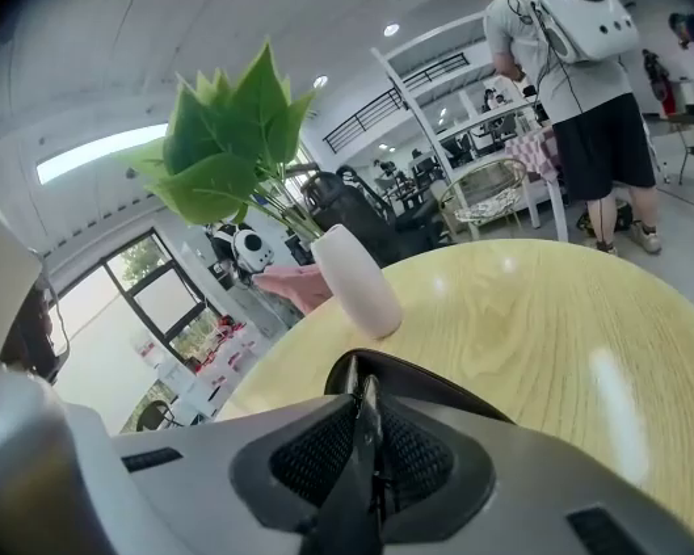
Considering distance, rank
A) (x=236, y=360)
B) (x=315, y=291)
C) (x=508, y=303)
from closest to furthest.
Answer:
(x=508, y=303), (x=315, y=291), (x=236, y=360)

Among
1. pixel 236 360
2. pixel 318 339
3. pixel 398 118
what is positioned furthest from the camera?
pixel 398 118

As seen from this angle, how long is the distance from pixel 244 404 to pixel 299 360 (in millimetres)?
125

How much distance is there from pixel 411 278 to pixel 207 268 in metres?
2.89

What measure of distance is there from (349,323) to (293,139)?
238mm

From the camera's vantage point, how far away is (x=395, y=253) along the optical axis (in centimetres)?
111.3

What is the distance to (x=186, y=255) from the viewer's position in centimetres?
240.3

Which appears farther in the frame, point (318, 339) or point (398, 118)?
point (398, 118)

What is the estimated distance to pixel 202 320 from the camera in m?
2.76

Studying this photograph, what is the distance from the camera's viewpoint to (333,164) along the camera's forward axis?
6.58 metres

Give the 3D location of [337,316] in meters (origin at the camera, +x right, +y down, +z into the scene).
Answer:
(-0.016, 0.067, 0.332)

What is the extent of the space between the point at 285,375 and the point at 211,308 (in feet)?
11.01

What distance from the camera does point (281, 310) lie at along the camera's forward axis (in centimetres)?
227.2

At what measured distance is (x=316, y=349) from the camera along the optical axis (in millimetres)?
282

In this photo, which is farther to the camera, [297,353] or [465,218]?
[465,218]

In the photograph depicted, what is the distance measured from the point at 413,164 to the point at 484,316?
344.9cm

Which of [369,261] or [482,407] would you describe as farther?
[369,261]

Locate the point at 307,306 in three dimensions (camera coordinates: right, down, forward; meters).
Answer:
(-0.275, 0.198, 1.362)

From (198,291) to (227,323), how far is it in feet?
2.26

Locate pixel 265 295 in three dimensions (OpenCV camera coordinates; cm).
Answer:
(-93.6, 20.0, 220.9)

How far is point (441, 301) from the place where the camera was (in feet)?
0.68

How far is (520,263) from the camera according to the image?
0.574 feet

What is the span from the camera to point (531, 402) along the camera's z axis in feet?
0.25
